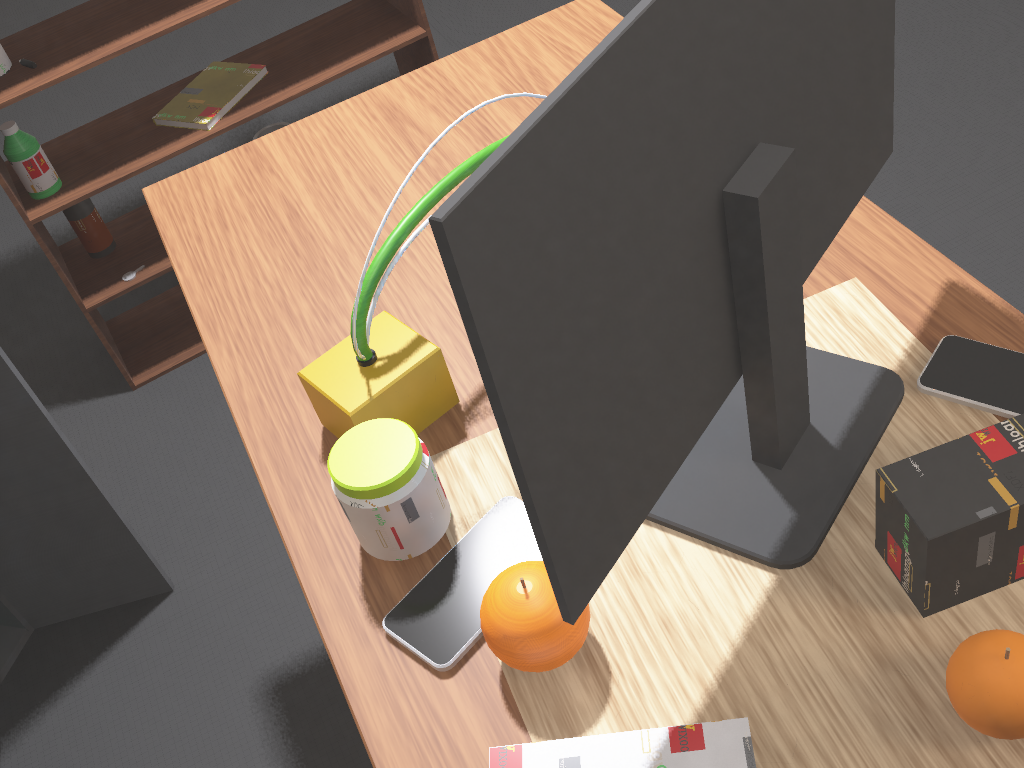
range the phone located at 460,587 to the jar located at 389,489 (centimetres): 9.7
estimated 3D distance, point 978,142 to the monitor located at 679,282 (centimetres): 191.4
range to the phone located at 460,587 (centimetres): 91.0
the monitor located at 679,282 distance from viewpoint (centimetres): 73.5
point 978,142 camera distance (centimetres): 239.1
